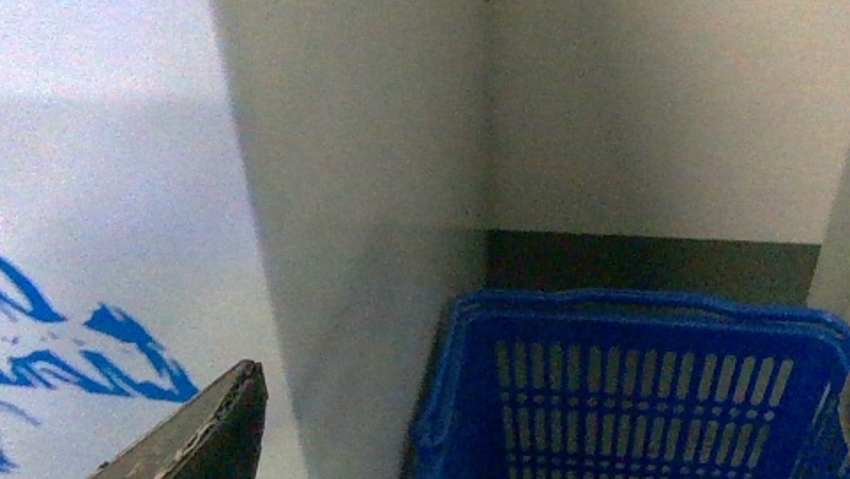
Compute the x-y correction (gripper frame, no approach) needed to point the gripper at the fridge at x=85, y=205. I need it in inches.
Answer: Left 5.4 inches, down 1.4 inches.
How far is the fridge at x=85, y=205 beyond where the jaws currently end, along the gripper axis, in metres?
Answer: About 0.121 metres.
